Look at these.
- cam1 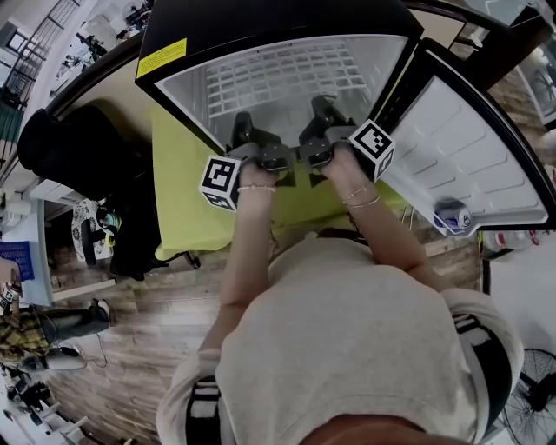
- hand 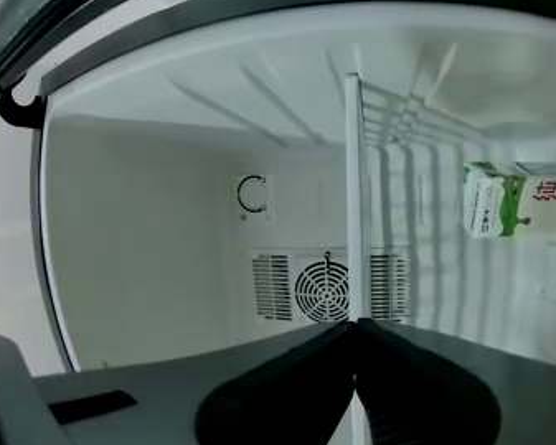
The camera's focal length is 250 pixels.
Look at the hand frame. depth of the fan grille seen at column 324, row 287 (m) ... 0.293
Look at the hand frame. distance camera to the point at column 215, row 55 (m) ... 0.097
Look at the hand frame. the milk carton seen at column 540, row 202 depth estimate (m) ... 0.110
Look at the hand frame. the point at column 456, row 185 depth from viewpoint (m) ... 0.227
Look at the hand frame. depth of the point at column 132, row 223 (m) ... 0.221
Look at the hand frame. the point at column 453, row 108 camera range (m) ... 0.125
